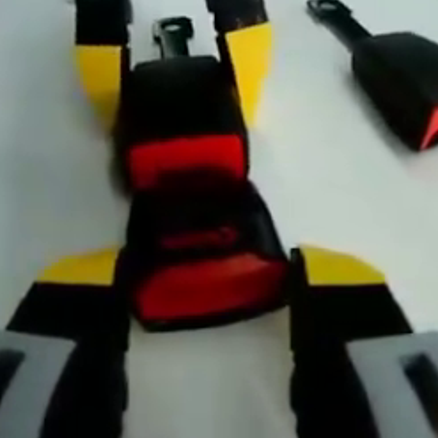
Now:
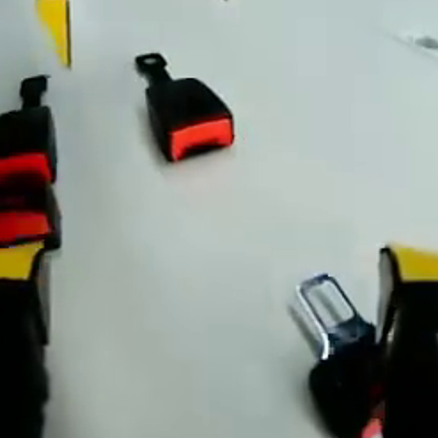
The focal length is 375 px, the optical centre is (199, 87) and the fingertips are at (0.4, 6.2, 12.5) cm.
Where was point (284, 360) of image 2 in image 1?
out of view
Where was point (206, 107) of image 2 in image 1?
out of view
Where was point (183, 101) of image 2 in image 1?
[427, 65]
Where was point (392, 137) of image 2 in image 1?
out of view
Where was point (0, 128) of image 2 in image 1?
[141, 88]
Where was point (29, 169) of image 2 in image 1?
[216, 162]
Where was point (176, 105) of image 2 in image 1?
[422, 70]
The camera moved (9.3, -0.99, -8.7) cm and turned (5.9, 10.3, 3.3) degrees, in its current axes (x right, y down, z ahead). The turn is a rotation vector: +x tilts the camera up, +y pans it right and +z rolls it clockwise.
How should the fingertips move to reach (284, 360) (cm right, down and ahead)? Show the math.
Match in image 1: out of view, so can't triangulate
Depth ≈ 13.5 cm
Right of the camera ≈ 3.9 cm
Down from the camera ≈ 12.5 cm
From the fingertips = (right, down, depth) − fingertips = (3.9, 12.5, 13.5) − (0.4, 6.2, 12.5) = (3.5, 6.3, 1.0) cm
Between the fingers? no
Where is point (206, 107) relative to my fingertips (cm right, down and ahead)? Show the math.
Match in image 1: out of view, so can't triangulate
Depth ≈ 25.5 cm
Right of the camera = (x − centre x) × depth / focal length = (206 − 199) × 25.5 / 375 = 0.5 cm
Down from the camera = (y − centre y) × depth / focal length = (107 − 87) × 25.5 / 375 = 1.4 cm
From the fingertips = (right, down, depth) − fingertips = (0.5, 1.4, 25.5) − (0.4, 6.2, 12.5) = (0.1, -4.8, 13.0) cm
Between the fingers? no
